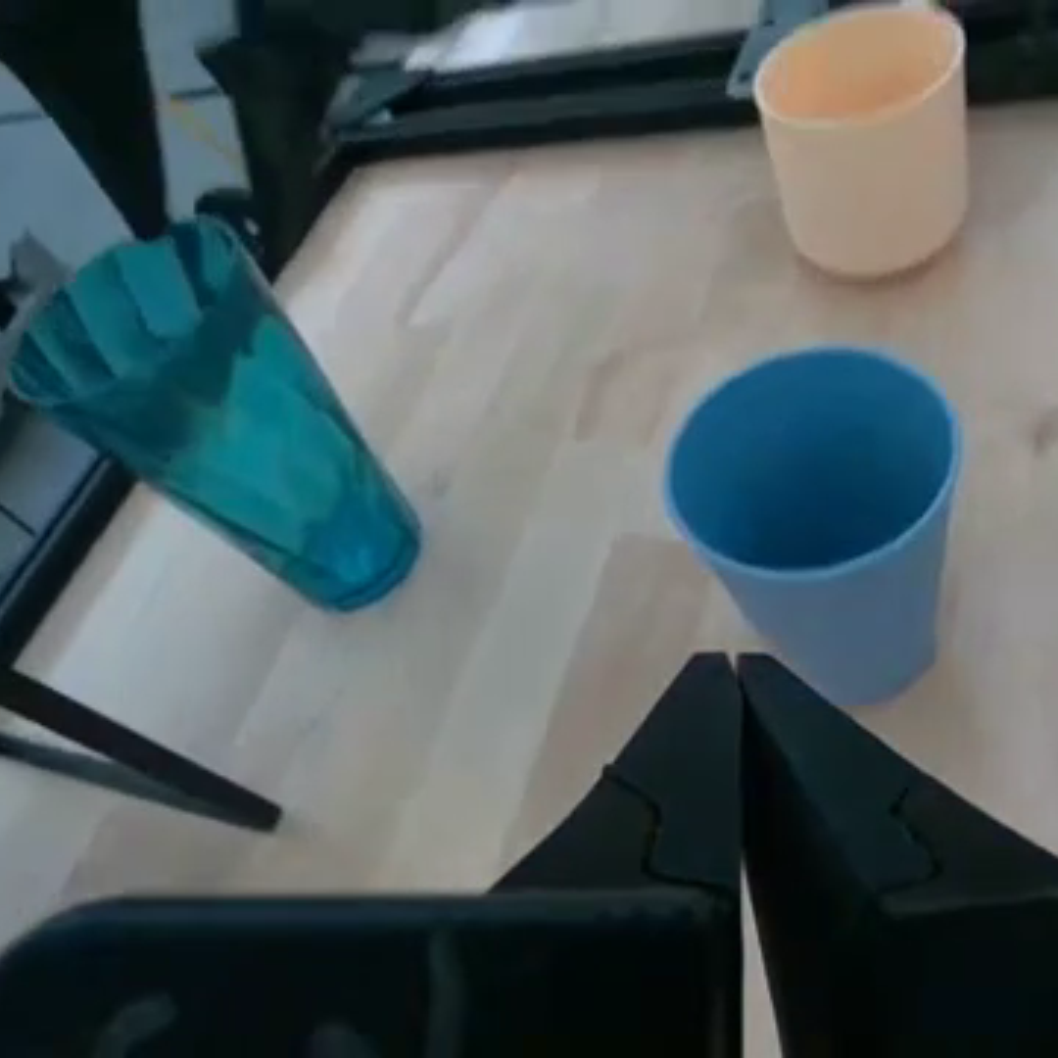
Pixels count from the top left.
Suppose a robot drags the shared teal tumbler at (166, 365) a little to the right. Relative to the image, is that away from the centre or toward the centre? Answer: toward the centre
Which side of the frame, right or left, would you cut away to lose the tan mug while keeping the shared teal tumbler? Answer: right
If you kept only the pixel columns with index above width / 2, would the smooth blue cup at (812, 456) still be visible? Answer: yes
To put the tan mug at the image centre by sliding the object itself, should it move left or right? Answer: left
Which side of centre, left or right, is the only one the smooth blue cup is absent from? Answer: left
